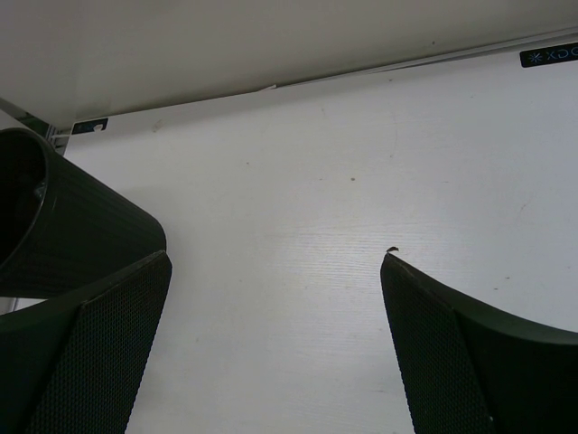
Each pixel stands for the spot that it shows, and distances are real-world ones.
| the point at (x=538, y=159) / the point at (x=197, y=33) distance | 58.8 cm |
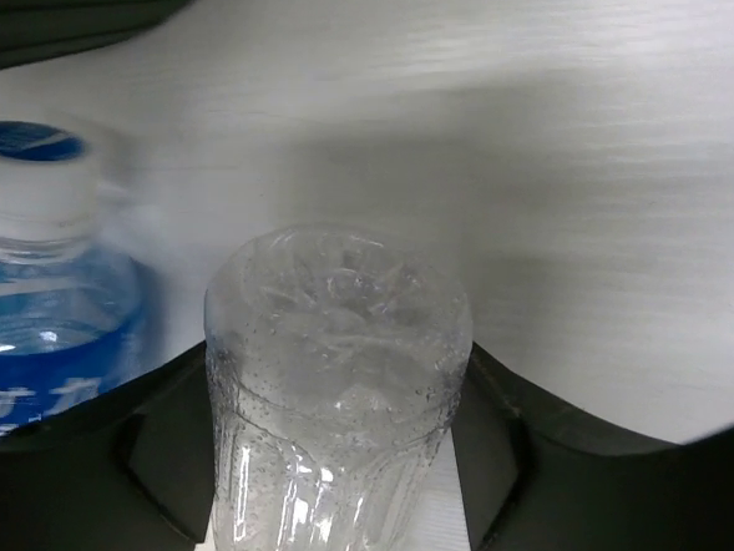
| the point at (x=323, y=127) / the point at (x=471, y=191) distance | 4.2 cm |
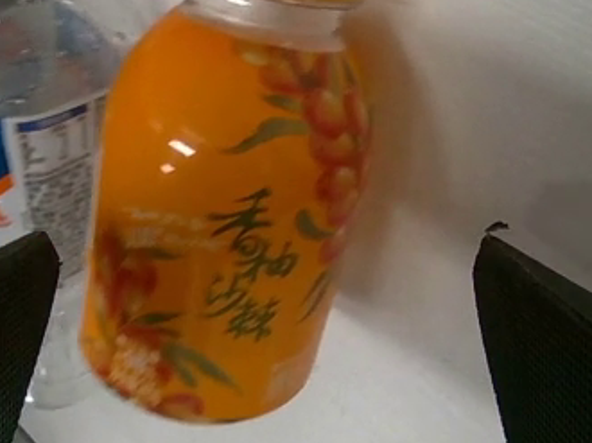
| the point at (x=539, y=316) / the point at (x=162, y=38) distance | 9.0 cm |
